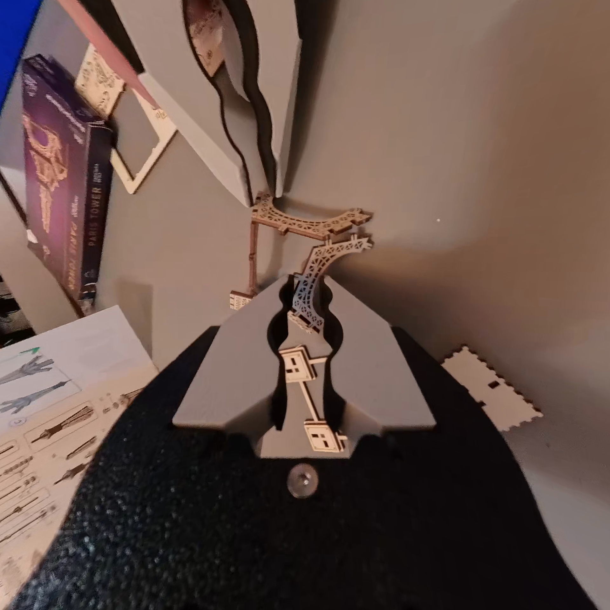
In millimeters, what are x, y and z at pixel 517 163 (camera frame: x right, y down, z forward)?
(87, -58, 104)

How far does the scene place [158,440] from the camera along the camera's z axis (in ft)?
0.198

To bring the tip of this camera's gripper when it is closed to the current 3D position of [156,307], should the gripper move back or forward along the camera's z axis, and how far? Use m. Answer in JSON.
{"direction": "forward", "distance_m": 0.088}

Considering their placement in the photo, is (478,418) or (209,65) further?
(209,65)

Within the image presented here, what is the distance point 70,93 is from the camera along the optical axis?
0.189 meters

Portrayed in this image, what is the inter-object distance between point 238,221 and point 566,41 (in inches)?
6.44

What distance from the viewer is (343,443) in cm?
18.7

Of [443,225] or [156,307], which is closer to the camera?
[443,225]

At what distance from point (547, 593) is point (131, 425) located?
85 mm

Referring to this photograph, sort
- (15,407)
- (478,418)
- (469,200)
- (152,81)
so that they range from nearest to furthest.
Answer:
(478,418) < (152,81) < (469,200) < (15,407)

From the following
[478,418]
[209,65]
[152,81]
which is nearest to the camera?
[478,418]

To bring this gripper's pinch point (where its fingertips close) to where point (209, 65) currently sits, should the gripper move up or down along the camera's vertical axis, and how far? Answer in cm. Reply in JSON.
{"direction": "up", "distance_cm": 12.3}

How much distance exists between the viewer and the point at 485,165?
10.9cm

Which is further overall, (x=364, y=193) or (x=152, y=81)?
(x=364, y=193)

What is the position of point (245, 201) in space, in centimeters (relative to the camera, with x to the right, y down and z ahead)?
(-3.2, -5.5, 13.6)

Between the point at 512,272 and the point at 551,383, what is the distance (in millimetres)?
57

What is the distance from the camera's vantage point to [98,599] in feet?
0.121

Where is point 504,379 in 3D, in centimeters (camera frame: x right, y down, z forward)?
(9.9, 3.7, 12.7)

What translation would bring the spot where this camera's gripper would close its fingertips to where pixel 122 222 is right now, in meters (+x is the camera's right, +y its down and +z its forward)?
(-0.162, -0.059, 0.074)

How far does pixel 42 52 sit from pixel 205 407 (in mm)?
331

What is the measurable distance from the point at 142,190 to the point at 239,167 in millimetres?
133

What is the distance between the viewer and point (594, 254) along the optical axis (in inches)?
4.01

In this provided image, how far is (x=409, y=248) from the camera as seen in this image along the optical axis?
13.1 centimetres

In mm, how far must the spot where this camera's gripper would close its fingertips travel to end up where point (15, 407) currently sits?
256

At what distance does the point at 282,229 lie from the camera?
0.135 meters

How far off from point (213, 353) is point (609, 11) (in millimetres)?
172

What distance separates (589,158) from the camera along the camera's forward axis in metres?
0.095
